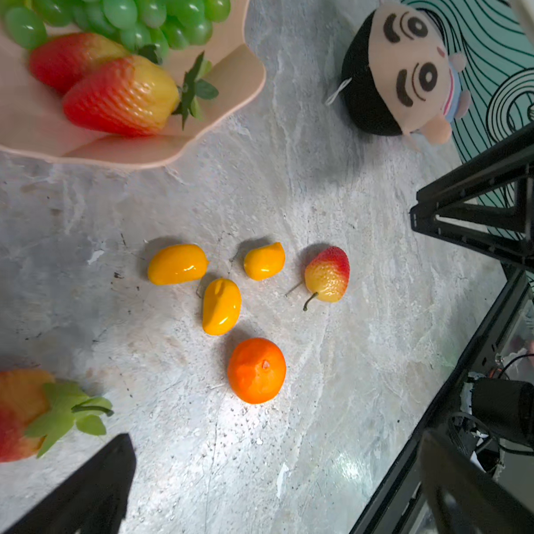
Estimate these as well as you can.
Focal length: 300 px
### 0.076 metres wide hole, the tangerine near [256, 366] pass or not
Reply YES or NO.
YES

